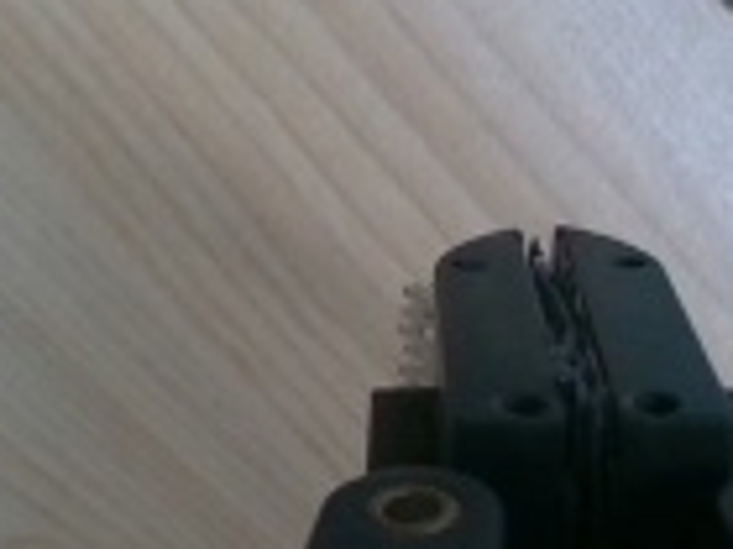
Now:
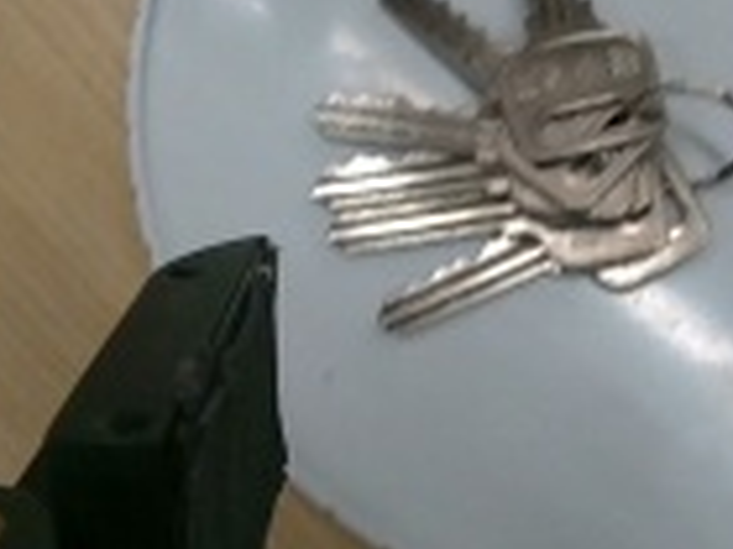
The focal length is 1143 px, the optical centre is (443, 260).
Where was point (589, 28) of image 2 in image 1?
out of view
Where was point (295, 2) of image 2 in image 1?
out of view
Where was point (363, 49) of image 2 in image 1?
out of view
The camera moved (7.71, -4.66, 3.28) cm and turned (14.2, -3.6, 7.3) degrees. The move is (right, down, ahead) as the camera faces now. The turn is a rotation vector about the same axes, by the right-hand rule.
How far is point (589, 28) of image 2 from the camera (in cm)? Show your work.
Same point in image 1: out of view, so can't triangulate
Estimated depth ≈ 18.4 cm
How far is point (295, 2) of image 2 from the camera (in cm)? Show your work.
Same point in image 1: out of view, so can't triangulate
Estimated depth ≈ 18.8 cm
